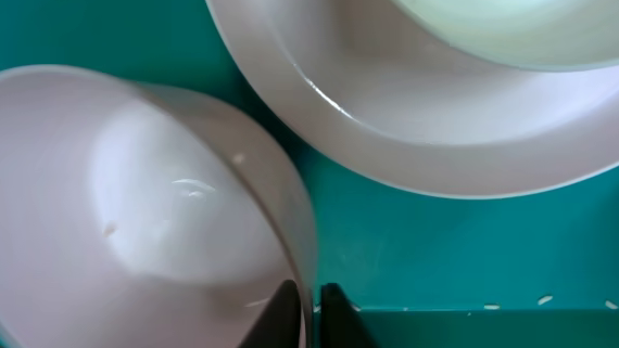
Input: Would you say the spot at (14, 159) sits under 230 mm away from the camera?
(a) Yes
(b) No
Output: a
Input: How far apart are the spot at (19, 254) and the spot at (217, 21) in real space, point to point?
(a) 157 mm
(b) 244 mm
(c) 101 mm
Output: c
Input: Which one's nearer, the spot at (217, 21) or the spot at (478, 231)?
(a) the spot at (217, 21)
(b) the spot at (478, 231)
Output: a
Input: Work out how far the spot at (19, 254) is from the camera's viewpoint.
(a) 193 mm
(b) 70 mm
(c) 319 mm
(d) 116 mm
Output: d
Input: The spot at (307, 53) or the spot at (343, 198): which one is nearer the camera?
(a) the spot at (307, 53)
(b) the spot at (343, 198)
Output: a
Input: camera to the spot at (441, 147) distance pls
(a) 134 mm
(b) 402 mm
(c) 77 mm
(d) 232 mm
Output: a
Input: What distance is there between the spot at (14, 159) and the spot at (343, 198)?
(a) 57 mm
(b) 115 mm
Output: b
Input: Give an estimate of the distance between the spot at (441, 147) and the spot at (307, 53).
(a) 61 mm
(b) 100 mm
Output: a
